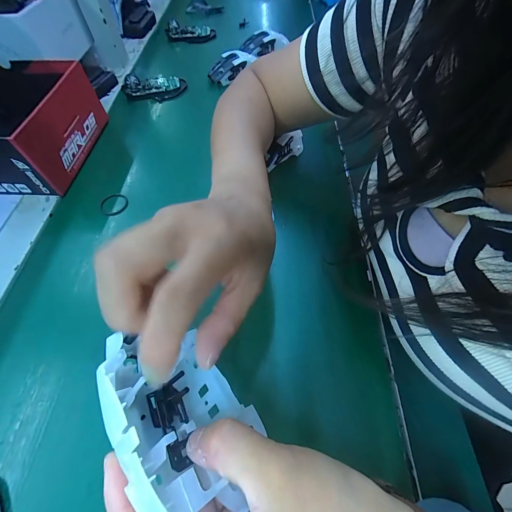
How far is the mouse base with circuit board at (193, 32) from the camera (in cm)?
62.7
